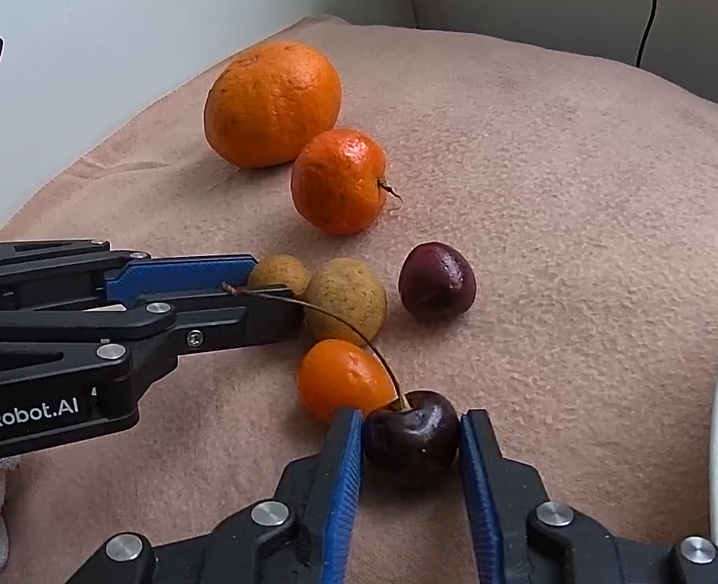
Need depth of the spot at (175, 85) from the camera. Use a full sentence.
The depth of the spot at (175, 85) is 13 in.

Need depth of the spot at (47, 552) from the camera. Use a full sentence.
The depth of the spot at (47, 552) is 5 in.

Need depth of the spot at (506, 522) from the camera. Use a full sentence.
The depth of the spot at (506, 522) is 3 in.

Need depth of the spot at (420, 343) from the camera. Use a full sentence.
The depth of the spot at (420, 343) is 6 in.

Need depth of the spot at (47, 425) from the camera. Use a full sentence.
The depth of the spot at (47, 425) is 3 in.

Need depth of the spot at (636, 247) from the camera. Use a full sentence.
The depth of the spot at (636, 247) is 6 in.

